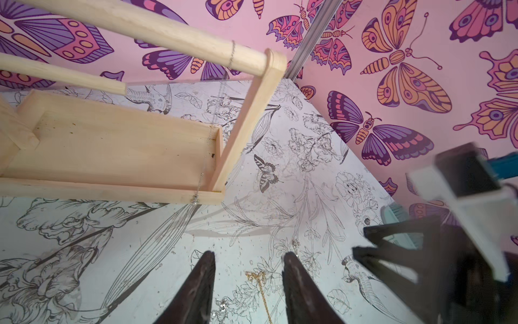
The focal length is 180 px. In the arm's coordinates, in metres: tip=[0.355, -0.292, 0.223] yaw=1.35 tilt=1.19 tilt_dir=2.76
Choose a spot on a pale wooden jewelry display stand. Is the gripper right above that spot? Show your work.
Pale wooden jewelry display stand: pixel (79, 149)
Where the gripper would land: (193, 296)
Offset right in the image ≈ -0.213 m
Offset up in the image ≈ 0.176 m
Image right, in the arm's axes = (cos(yaw), sin(yaw)) = (cos(1.35), sin(1.35)) = (0.219, 0.976)
Image up, in the arm's axes = (-sin(yaw), cos(yaw)) = (-0.976, 0.219)
Move = offset right · image right + offset up · image up = -0.213 · (0.219, 0.976) + 0.176 · (-0.976, 0.219) = (-0.218, -0.169) m
Target = tip + move = (0.355, -0.292) + (-0.218, -0.169) = (0.137, -0.461) m
Distance to move = √((-0.218)² + (-0.169)²) = 0.276 m
Lined up (within 0.02 m)? 0.276 ≥ 0.02, so no
